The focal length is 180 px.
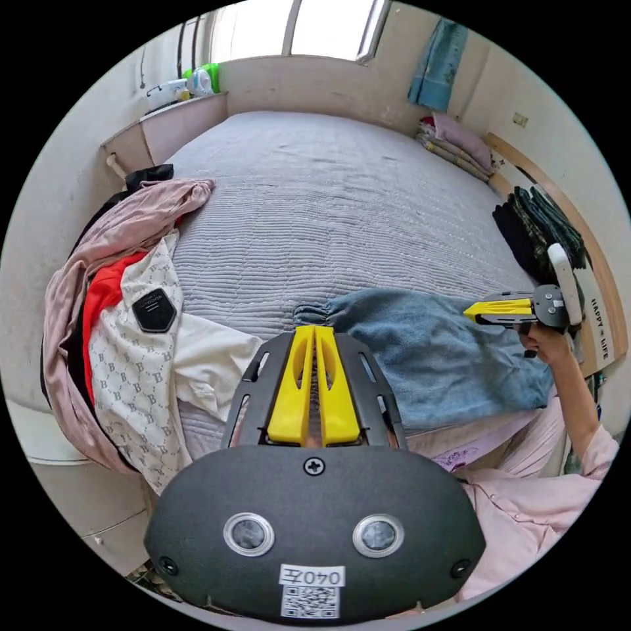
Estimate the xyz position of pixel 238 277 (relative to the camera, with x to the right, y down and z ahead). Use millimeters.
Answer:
(-129, -71, 275)

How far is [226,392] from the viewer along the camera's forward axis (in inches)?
7.86

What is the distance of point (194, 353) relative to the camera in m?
0.20

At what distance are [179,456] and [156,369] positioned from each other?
0.12 meters

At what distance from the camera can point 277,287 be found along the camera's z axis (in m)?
0.28

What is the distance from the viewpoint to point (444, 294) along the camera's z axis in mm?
322

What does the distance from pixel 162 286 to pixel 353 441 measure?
0.31 m

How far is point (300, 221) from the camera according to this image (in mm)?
344

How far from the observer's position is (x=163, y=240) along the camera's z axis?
0.25 meters

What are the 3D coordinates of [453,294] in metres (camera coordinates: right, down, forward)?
(0.283, -0.056, 0.328)

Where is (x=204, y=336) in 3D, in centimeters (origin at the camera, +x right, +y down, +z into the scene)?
(-14.7, 1.9, 20.9)

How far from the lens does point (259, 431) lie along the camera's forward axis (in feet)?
0.20

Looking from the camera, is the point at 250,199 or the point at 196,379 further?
the point at 250,199

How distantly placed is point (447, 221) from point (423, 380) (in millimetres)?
525

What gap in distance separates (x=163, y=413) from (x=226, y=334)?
5.02 inches

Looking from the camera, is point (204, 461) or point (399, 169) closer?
point (204, 461)

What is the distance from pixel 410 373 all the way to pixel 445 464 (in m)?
0.17

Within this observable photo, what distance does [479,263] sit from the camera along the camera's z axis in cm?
40.5

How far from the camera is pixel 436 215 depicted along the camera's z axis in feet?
1.49

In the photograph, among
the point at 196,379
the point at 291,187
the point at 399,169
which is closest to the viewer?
the point at 196,379

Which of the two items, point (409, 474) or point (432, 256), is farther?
point (432, 256)

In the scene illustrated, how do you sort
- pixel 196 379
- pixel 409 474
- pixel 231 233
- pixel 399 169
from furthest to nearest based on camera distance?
pixel 399 169, pixel 231 233, pixel 196 379, pixel 409 474

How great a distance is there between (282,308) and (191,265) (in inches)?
7.51
